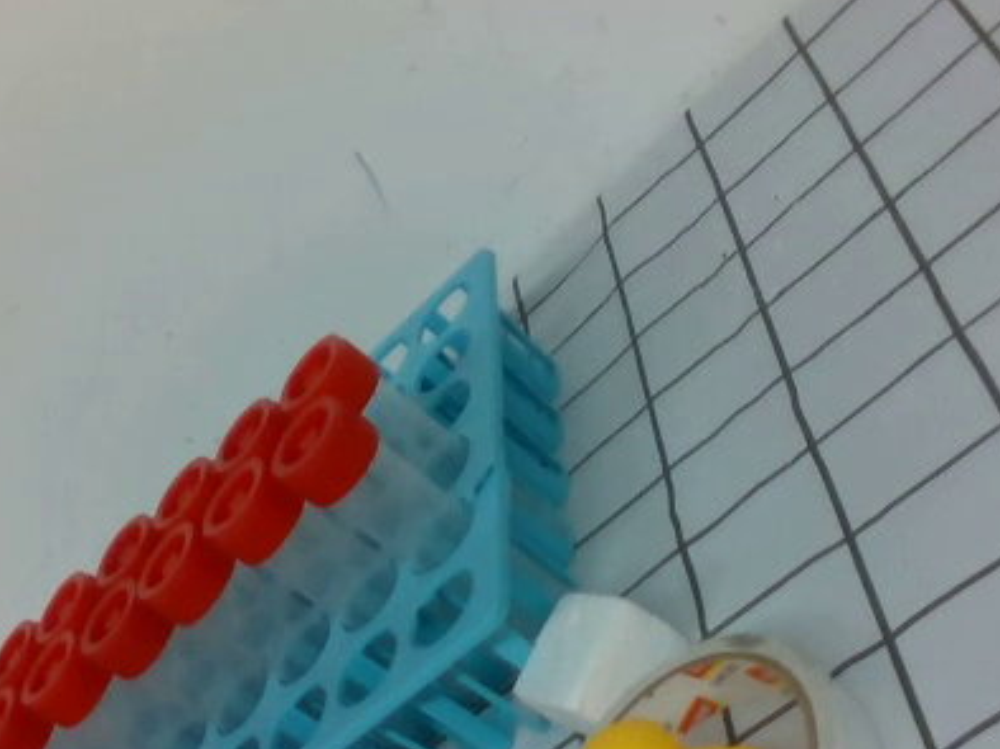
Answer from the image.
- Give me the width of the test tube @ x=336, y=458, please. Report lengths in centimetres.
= 2.3
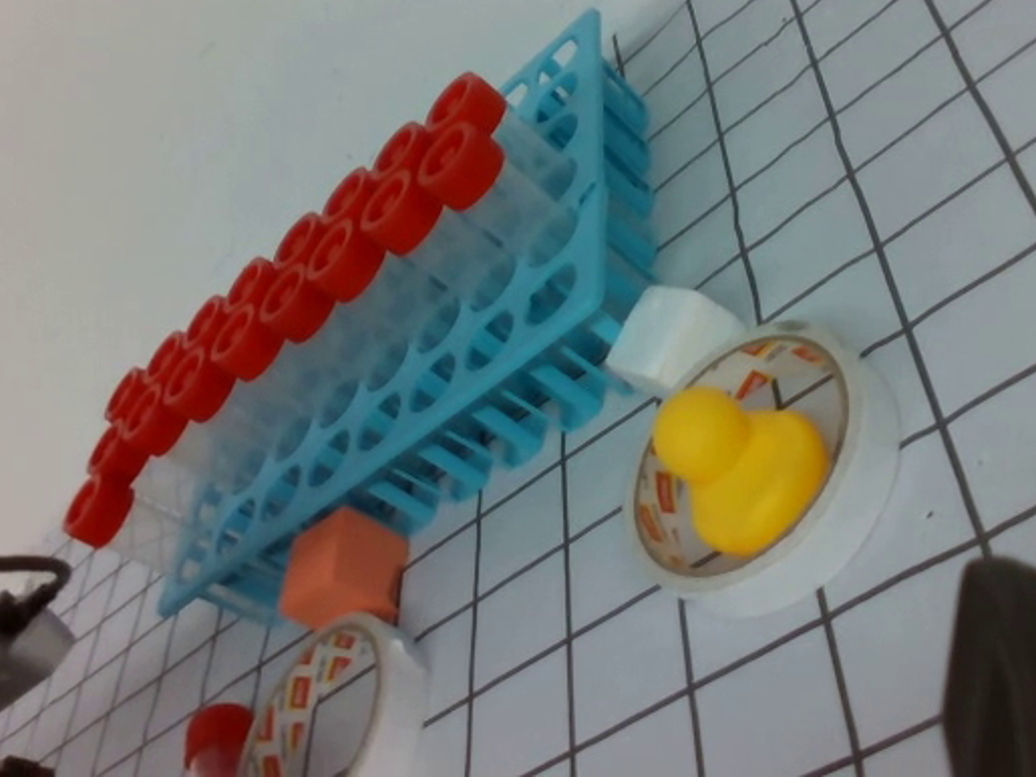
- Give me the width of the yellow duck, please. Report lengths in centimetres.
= 3.7
